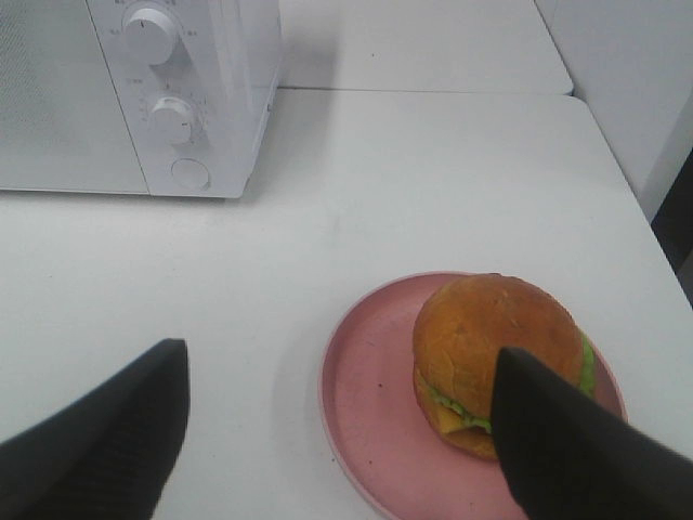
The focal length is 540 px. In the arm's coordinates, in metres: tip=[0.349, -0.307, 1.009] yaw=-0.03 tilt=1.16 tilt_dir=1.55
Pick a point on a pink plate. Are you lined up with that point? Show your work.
Pink plate: at (368, 424)
Going straight down, the gripper lands: below the image
Error right in the image ≈ 0.019 m
Error up in the image ≈ 0.118 m
Image right, in the arm's axes = (cos(yaw), sin(yaw)) = (cos(-0.03), sin(-0.03)) = (1.000, -0.030)
Image up, in the arm's axes = (-sin(yaw), cos(yaw)) = (0.030, 1.000)
Move = error right · image right + error up · image up = 0.019 · (1.000, -0.030) + 0.118 · (0.030, 1.000) = (0.023, 0.117) m
Goal = tip + move = (0.349, -0.307) + (0.023, 0.117) = (0.372, -0.190) m
Length of the move = √(0.023² + 0.117²) = 0.119 m
Lined up (within 0.02 m)? 0.119 ≥ 0.02, so no
